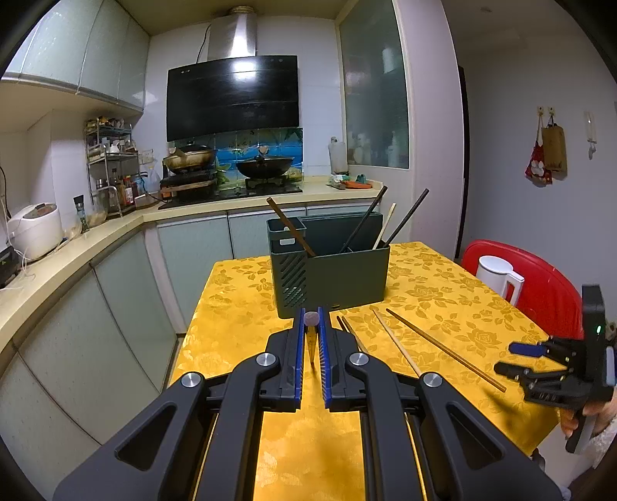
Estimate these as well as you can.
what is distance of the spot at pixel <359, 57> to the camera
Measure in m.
1.038 m
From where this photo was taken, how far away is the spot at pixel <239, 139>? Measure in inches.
54.7 in
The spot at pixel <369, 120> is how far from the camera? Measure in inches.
45.0 in
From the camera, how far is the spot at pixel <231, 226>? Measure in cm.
105.1 cm
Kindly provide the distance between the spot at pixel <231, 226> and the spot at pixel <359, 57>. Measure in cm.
125.9 cm
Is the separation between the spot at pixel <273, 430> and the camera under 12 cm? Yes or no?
No
